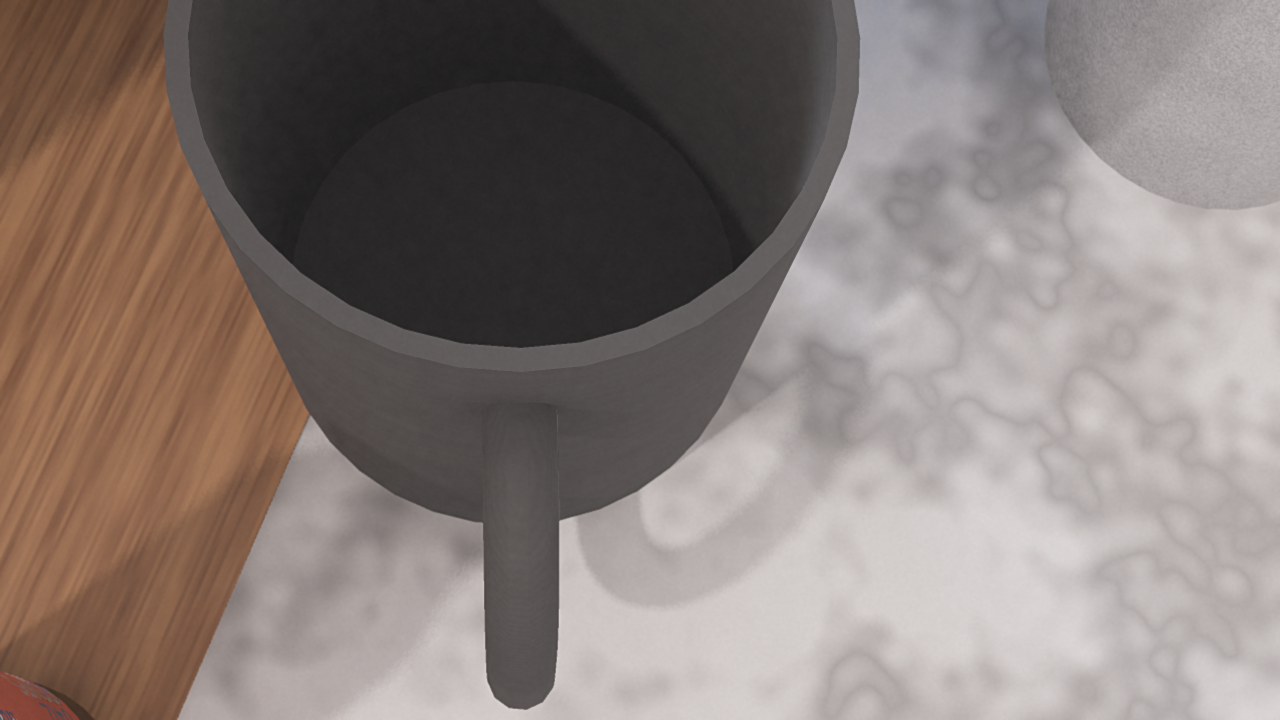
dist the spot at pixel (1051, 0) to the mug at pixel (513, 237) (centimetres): 11.9
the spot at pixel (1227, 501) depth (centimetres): 32.5
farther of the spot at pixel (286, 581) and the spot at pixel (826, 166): spot at pixel (286, 581)
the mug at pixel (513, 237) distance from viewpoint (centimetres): 32.4
